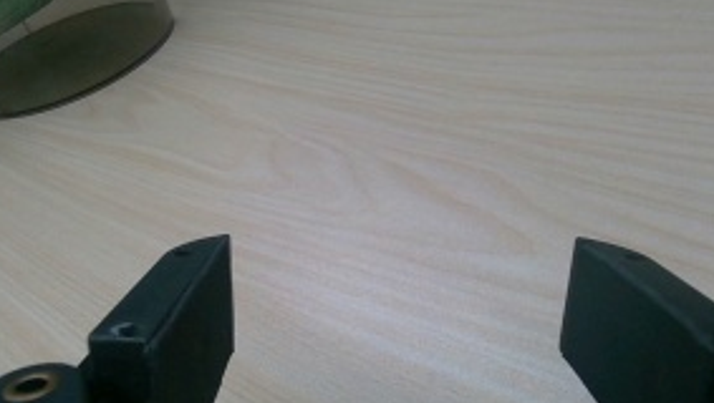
Prompt: How far does the camera sit from the spot at pixel (x=349, y=112)?
Response: ~244 mm

Prompt: camera to the spot at pixel (x=399, y=300) longer than camera to the spot at pixel (x=134, y=280)?
Response: no

Prompt: Between the spot at pixel (x=331, y=258) and the spot at pixel (x=652, y=280), which is nearer the lens?
Response: the spot at pixel (x=652, y=280)

Prompt: How far is it from the spot at pixel (x=134, y=280) over to the spot at pixel (x=349, y=112)?
Response: ~114 mm

